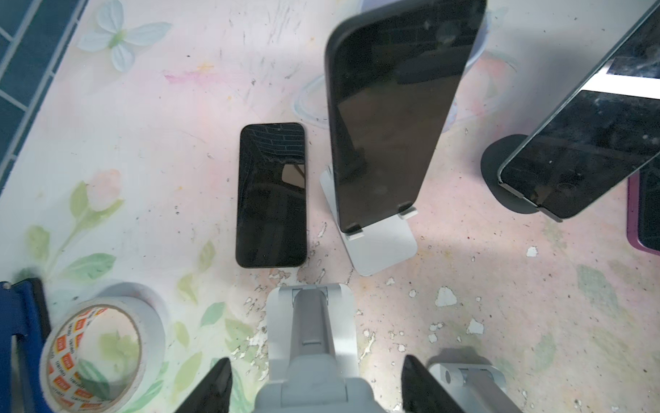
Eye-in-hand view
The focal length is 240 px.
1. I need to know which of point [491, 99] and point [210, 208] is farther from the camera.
point [491, 99]
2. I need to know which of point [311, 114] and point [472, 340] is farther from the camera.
point [311, 114]
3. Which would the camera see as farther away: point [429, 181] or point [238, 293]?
point [429, 181]
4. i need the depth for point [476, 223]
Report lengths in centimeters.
26.3
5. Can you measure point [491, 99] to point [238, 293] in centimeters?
34.9
